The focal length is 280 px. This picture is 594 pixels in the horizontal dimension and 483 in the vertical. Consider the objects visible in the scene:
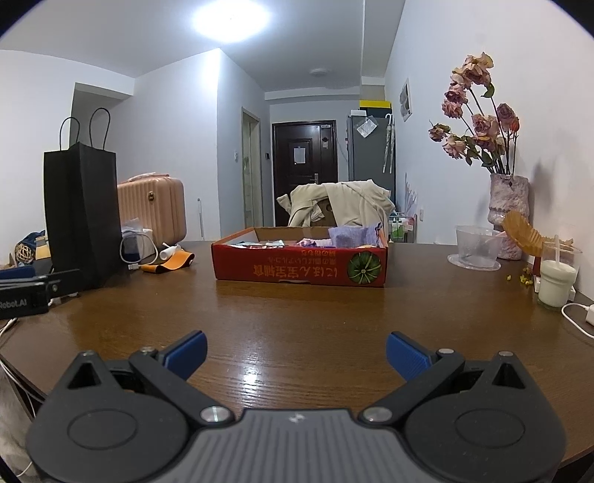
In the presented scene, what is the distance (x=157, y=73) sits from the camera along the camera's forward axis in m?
2.564

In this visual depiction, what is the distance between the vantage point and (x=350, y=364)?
0.873 ft

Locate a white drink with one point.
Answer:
(557,281)

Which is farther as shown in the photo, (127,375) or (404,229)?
(404,229)

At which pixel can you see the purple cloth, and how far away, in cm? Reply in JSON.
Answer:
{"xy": [352, 236], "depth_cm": 61.8}

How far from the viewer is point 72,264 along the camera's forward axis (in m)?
0.453

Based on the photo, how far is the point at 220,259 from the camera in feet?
1.694

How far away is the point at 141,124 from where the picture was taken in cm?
278.5

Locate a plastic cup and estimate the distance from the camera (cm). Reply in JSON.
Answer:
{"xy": [477, 247], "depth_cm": 55.0}

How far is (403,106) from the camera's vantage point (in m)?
2.112

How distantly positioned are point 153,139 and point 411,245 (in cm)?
334.4

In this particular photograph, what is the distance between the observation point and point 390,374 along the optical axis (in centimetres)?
24.6

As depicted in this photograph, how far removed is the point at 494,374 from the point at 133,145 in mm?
3953

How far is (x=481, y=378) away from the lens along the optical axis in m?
0.065

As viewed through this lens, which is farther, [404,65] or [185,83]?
[185,83]

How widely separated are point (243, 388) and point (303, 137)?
5048 mm

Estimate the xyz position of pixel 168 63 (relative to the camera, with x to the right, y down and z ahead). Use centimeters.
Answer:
(-167.5, -262.3, 251.0)

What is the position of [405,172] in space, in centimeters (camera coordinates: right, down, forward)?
(101.5, -91.3, 238.4)

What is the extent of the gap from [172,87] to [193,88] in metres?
0.333
